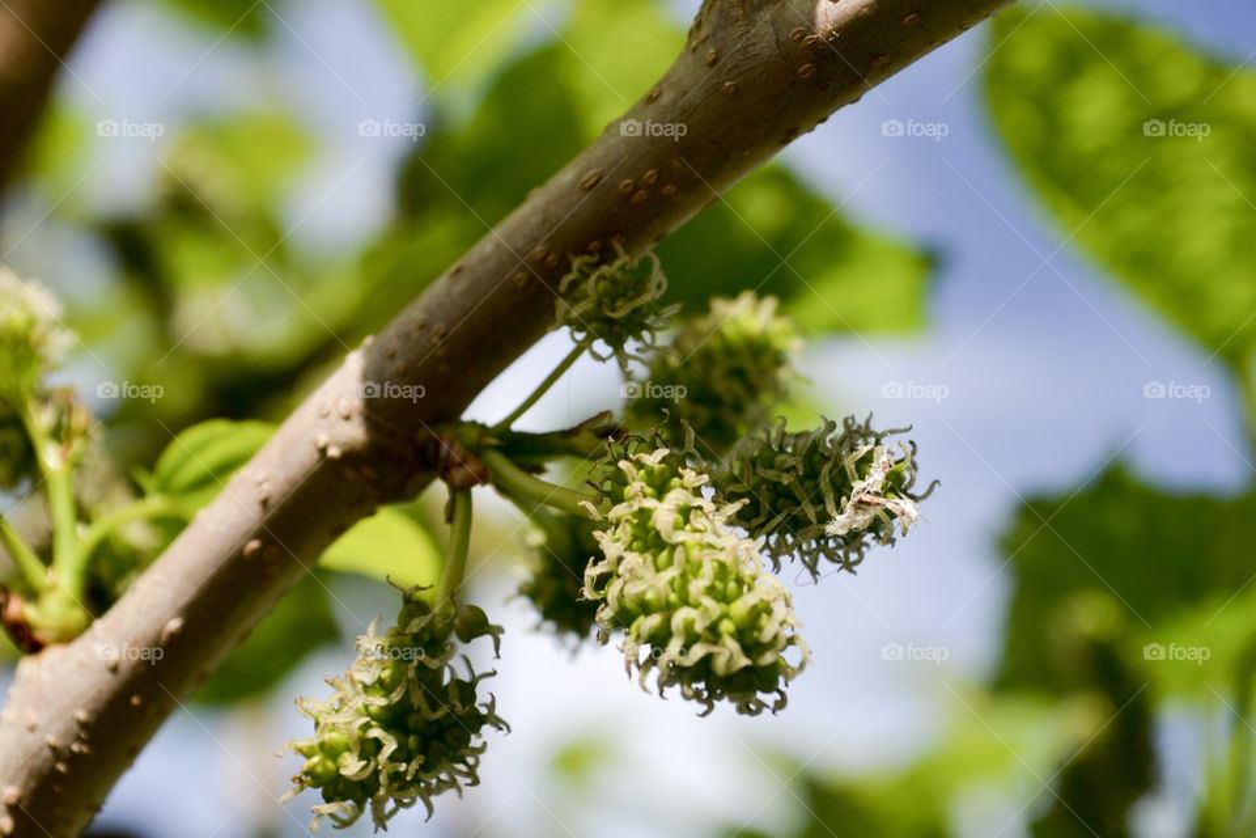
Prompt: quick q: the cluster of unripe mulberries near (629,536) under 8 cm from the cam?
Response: nope

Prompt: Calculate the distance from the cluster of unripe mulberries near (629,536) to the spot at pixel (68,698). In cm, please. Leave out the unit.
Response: 4.5

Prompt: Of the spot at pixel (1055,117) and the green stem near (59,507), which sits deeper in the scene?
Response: spot at pixel (1055,117)

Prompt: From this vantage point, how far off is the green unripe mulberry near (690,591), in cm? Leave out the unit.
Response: 11.5

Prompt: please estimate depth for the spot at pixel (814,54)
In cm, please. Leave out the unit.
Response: 12.0

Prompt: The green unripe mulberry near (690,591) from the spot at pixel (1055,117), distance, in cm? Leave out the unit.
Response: 9.1

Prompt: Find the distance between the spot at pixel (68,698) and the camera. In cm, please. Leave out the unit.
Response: 13.3

